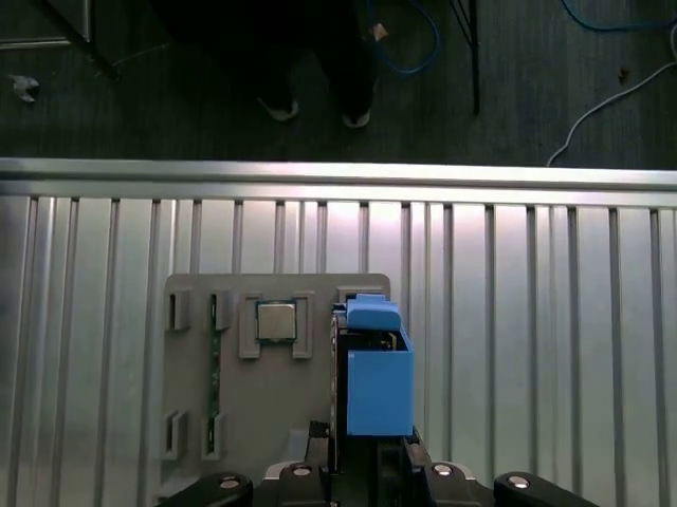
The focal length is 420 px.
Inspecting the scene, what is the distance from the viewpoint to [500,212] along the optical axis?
397 millimetres

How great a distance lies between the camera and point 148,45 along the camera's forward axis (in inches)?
50.31

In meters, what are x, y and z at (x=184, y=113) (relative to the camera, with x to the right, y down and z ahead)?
(-0.467, -0.439, 1.260)

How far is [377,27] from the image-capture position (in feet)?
4.198

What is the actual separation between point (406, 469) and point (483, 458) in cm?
30.9

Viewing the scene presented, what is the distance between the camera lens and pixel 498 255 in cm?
39.4

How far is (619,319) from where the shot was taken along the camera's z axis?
38.8 cm

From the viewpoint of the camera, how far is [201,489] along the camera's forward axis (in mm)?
99

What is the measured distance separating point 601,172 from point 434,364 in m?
0.245

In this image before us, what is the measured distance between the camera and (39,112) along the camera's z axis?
1.270 metres

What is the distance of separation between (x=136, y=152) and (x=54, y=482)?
1078 mm

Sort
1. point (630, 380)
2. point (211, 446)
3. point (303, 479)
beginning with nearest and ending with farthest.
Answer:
point (303, 479) < point (211, 446) < point (630, 380)

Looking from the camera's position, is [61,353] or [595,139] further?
[595,139]

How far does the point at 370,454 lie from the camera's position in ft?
0.424

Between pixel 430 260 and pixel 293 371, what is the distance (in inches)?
6.39

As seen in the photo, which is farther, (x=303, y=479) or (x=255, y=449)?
(x=255, y=449)

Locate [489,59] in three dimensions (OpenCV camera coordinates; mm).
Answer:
(462, -611, 1274)

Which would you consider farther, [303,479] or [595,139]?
[595,139]

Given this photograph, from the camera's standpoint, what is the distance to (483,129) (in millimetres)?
1256

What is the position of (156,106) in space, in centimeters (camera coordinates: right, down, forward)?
(-55.6, -46.4, 126.4)

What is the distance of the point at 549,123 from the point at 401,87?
0.462 metres

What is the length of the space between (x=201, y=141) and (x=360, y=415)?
1268 mm

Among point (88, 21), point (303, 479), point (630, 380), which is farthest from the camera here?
point (88, 21)
